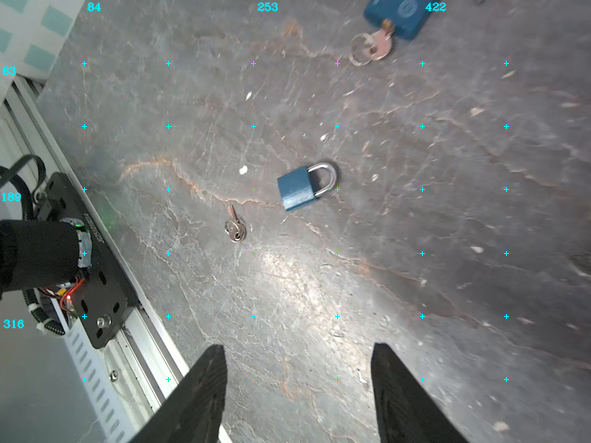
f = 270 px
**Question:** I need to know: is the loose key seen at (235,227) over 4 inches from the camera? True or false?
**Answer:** True.

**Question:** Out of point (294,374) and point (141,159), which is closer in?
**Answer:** In the comparison between point (294,374) and point (141,159), the closer to the camera is point (294,374).

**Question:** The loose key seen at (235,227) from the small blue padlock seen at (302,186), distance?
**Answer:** Going straight from the loose key seen at (235,227) to the small blue padlock seen at (302,186) covers 2.8 inches.

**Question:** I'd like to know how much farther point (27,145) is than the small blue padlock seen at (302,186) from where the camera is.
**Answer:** The offset in depth of point (27,145) relative to the small blue padlock seen at (302,186) is 7.3 inches.

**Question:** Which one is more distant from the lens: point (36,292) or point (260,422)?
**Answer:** Of point (36,292) and point (260,422), the more remote from the camera is point (36,292).

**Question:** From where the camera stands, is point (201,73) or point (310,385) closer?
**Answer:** Weighing point (201,73) against point (310,385) for camera distance, the nearer is point (310,385).

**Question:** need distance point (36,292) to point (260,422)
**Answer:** The direct distance between point (36,292) and point (260,422) works out to 12.4 inches.

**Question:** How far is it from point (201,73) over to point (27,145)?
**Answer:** Going straight from point (201,73) to point (27,145) covers 12.4 inches.

